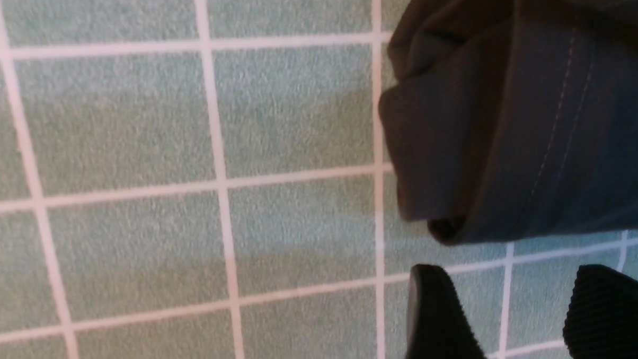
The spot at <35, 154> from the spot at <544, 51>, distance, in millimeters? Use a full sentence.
Between the spot at <35, 154> and the spot at <544, 51>, the distance is 128 mm.

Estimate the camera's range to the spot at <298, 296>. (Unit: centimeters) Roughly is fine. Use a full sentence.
In this image, the depth of the spot at <298, 296> is roughly 15 cm.

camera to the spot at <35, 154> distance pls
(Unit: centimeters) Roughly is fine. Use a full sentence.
The estimated depth of the spot at <35, 154> from the camera is 12 cm.

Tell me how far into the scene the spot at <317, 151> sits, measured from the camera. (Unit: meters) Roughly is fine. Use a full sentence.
The estimated depth of the spot at <317, 151> from the camera is 0.14 m.

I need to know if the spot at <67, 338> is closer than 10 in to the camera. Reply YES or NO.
YES

